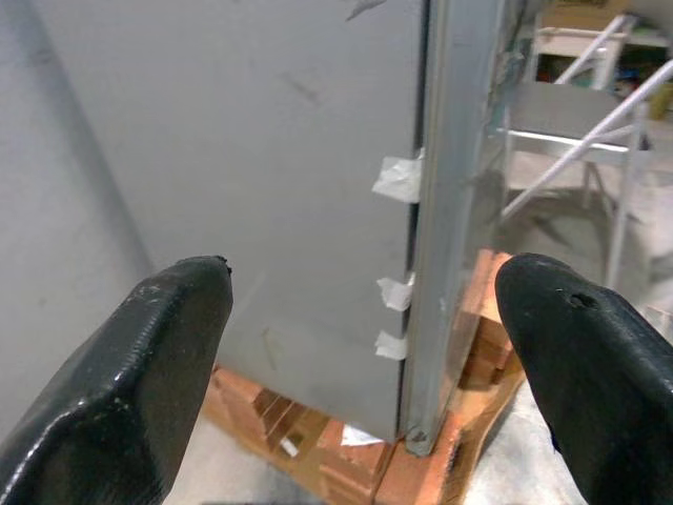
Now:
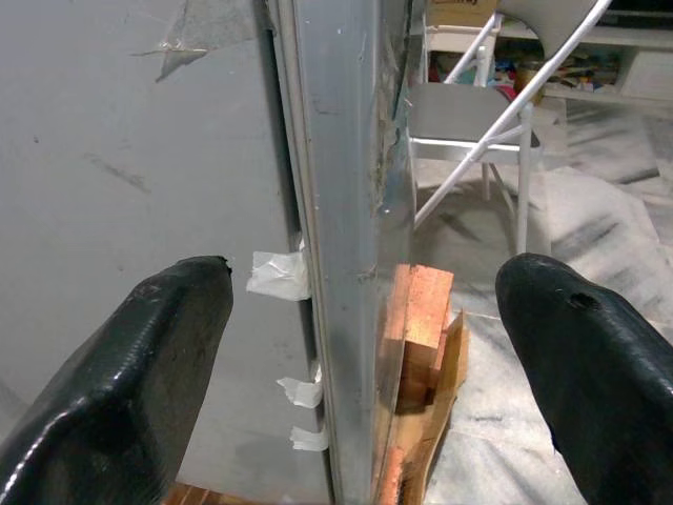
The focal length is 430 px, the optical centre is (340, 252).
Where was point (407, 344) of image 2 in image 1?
[482, 320]
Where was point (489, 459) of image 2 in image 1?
[548, 446]
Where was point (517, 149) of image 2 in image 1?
[624, 151]
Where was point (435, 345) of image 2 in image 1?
hidden
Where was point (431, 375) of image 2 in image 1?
[501, 354]
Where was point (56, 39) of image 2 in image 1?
out of view
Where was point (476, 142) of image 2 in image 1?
[580, 139]
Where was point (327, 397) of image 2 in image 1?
[415, 304]
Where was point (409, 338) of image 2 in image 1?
[485, 314]
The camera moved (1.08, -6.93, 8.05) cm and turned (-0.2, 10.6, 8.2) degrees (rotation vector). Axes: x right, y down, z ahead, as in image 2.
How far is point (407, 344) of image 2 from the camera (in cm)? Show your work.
Same point in image 1: (482, 320)
Lens distortion: small
Without the rotation = (482, 320) rotated by (0.2, -10.6, -8.2) degrees = (406, 301)
Disparity in y = 301 - 344 = -43 px
Pixels from centre = 301 - 252 = 49 px
Depth = (focal length * move down - pixels from centre * move ahead) / disparity = (430 * (-6.93) - 49 * 8.05) / (-43) = (-2979.9 - 394.45) / (-43) = -3374.35 / (-43) = 78.5 cm
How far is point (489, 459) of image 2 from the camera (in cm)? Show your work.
Same point in image 1: (548, 446)
Lens distortion: small
Without the rotation = (548, 446) rotated by (0.2, -10.6, -8.2) degrees = (480, 406)
Disparity in y = 406 - 459 = -53 px
Pixels from centre = 406 - 252 = 154 px
Depth = (focal length * move down - pixels from centre * move ahead) / disparity = (430 * (-6.93) - 154 * 8.05) / (-53) = (-2979.9 - 1239.7) / (-53) = -4219.6 / (-53) = 79.6 cm
